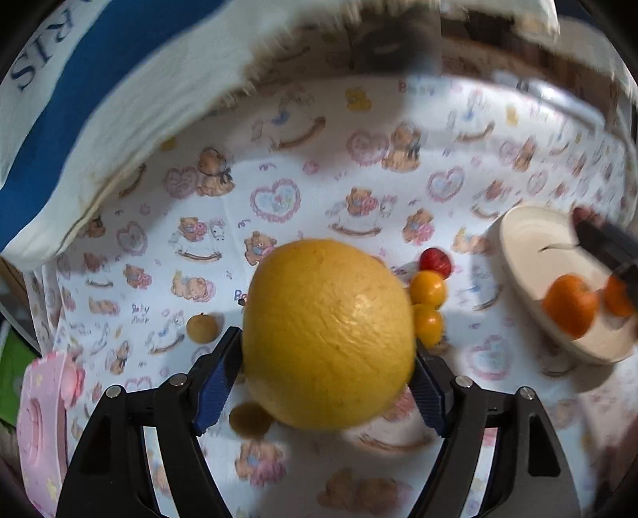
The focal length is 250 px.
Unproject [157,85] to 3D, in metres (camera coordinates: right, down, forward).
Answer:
(-0.074, -0.084, 0.072)

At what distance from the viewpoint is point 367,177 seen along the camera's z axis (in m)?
0.160

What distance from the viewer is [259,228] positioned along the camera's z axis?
0.181 metres

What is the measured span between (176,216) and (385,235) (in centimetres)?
16.8

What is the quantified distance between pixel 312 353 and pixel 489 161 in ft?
0.652

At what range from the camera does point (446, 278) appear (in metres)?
0.169

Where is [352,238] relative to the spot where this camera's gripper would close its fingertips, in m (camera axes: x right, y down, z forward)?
(0.028, -0.057, 0.063)

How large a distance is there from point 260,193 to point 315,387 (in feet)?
0.442

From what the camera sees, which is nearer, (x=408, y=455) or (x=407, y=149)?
(x=408, y=455)

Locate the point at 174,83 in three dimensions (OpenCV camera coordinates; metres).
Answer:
(-0.066, -0.084, 0.074)

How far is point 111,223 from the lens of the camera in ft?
0.502

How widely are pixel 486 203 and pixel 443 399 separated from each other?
197 mm

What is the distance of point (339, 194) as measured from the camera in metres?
0.168

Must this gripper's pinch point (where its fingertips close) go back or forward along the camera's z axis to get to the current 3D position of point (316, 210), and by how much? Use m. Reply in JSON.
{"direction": "forward", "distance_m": 0.044}

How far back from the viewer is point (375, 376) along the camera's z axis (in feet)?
0.239

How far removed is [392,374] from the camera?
0.075m

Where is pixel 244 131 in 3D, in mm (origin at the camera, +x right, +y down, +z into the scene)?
(-46, -86, 134)

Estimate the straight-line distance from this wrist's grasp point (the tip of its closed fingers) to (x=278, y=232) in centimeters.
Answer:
8.6

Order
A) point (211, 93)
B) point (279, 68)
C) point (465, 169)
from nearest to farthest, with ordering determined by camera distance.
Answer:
point (211, 93)
point (465, 169)
point (279, 68)

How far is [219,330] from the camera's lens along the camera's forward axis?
0.177 metres

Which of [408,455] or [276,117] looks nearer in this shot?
[408,455]

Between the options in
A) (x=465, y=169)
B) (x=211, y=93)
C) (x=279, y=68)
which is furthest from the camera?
(x=279, y=68)

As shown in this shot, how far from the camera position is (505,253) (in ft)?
0.493

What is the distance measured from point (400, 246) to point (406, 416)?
13.6 centimetres

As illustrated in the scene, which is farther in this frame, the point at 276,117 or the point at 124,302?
the point at 124,302

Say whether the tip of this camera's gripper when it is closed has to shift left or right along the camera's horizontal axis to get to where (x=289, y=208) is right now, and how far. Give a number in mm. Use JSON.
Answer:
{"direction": "left", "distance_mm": 20}
